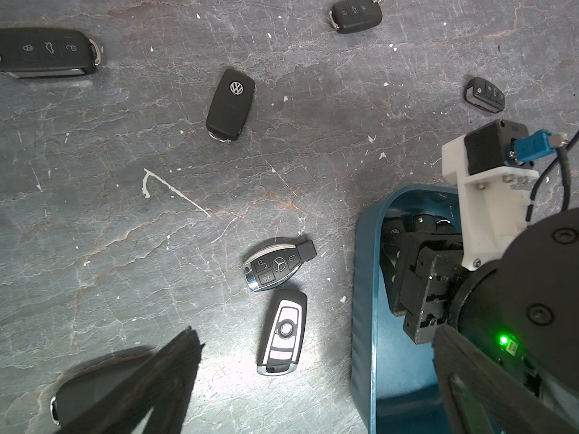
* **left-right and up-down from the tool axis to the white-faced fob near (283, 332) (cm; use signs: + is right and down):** [-3.1, 11.5]
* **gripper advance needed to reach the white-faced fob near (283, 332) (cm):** 9.4
